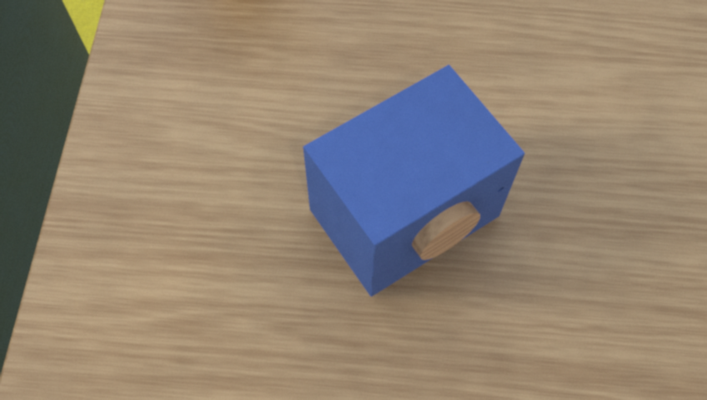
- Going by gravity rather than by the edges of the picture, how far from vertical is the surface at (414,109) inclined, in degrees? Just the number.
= 90
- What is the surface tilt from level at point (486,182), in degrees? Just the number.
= 89
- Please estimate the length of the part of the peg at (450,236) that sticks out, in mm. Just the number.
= 8
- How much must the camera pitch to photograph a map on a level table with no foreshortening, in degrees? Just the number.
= 26
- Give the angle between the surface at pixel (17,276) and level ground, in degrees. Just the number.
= 90
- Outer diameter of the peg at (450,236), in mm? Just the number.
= 40
